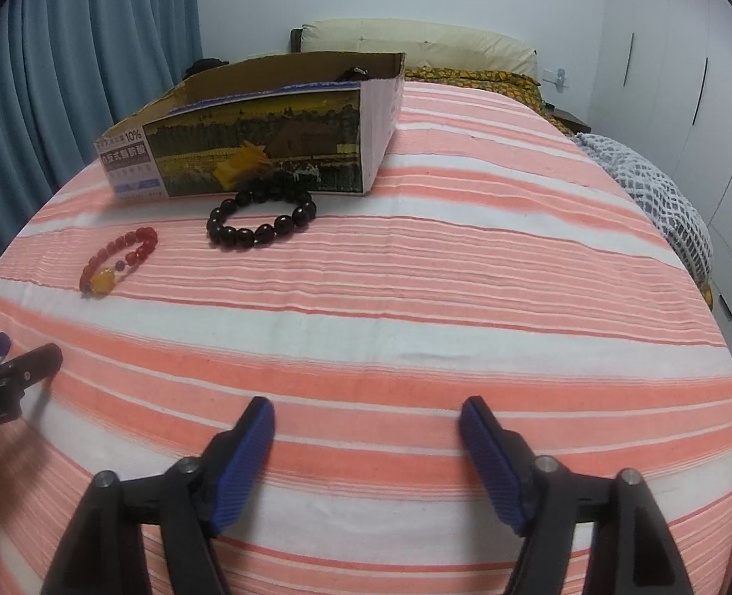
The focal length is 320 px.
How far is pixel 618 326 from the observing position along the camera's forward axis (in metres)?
0.142

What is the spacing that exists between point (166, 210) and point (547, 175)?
362mm

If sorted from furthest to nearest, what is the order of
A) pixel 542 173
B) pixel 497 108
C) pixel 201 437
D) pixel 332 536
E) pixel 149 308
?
pixel 497 108
pixel 542 173
pixel 149 308
pixel 201 437
pixel 332 536

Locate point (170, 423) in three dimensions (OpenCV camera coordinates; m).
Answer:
(-0.086, 0.054, 0.112)

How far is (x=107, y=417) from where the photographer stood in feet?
0.360

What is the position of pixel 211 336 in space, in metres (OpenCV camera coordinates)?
(-0.077, 0.019, 0.144)

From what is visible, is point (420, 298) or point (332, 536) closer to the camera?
point (332, 536)

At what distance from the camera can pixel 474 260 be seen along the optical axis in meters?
0.176

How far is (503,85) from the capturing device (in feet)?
5.222

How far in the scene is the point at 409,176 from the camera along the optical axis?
9.63 inches

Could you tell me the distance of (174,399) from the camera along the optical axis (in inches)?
4.72

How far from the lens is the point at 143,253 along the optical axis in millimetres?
186

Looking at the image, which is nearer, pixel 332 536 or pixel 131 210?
pixel 332 536

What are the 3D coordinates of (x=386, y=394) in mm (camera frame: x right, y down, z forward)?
(8, 39, 124)

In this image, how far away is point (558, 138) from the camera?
371 millimetres

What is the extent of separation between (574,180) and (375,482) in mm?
328

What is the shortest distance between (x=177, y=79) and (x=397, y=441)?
2.621 meters

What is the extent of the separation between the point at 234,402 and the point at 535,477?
115 mm

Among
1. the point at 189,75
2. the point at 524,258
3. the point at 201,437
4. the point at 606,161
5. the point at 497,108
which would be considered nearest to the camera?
the point at 201,437

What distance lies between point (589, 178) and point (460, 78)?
6.348 ft

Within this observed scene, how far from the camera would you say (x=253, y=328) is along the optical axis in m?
0.146

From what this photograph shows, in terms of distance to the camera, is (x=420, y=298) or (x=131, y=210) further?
(x=131, y=210)

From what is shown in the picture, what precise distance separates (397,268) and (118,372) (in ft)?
0.543
